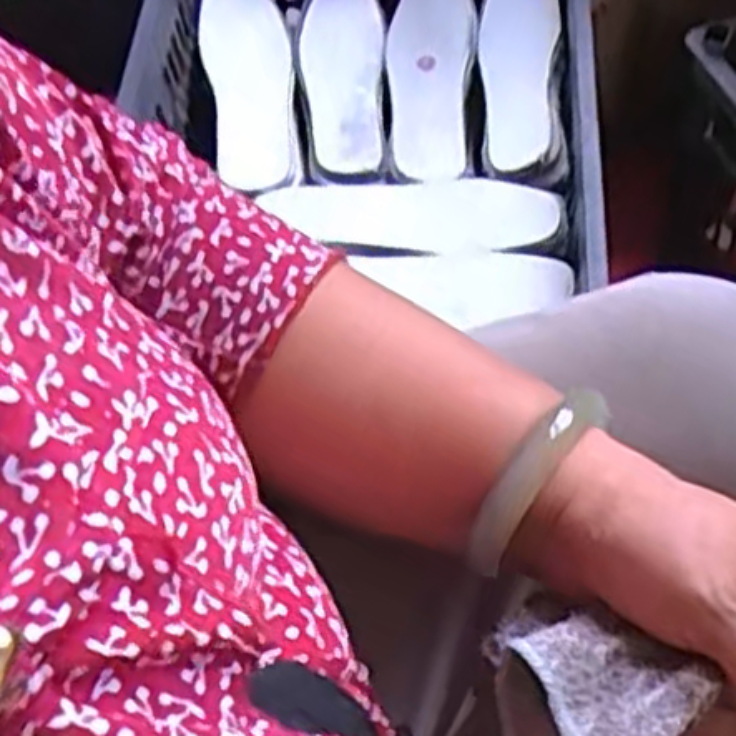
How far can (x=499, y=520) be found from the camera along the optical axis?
1.225ft

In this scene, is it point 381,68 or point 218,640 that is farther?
point 381,68

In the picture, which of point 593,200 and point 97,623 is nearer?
point 97,623

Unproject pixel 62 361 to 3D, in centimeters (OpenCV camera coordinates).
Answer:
(-7.2, -0.1, 26.7)

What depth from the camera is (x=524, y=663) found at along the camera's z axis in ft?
1.120

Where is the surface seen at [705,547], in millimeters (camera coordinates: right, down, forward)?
(102, 54, 330)

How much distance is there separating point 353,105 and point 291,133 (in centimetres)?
5.5

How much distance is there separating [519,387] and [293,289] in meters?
0.088

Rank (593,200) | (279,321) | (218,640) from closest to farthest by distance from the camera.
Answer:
(218,640) < (279,321) < (593,200)

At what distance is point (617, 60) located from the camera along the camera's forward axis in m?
1.048

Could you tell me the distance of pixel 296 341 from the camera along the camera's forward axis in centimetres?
39.2

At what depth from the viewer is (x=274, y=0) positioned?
3.371 feet

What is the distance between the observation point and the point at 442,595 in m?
0.420

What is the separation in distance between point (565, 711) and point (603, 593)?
1.60 inches

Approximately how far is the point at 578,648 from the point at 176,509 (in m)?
0.141

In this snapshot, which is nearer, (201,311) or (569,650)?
(569,650)

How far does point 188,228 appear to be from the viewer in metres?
0.403

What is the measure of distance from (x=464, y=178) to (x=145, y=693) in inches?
25.18

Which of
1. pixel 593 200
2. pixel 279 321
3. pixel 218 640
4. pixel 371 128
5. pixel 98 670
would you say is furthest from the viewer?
pixel 371 128

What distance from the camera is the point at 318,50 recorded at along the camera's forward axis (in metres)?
0.977

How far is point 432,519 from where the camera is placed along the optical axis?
1.282 ft

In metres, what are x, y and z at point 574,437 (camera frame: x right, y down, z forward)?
(0.070, 0.024, 0.372)

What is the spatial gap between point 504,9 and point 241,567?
2.556 ft
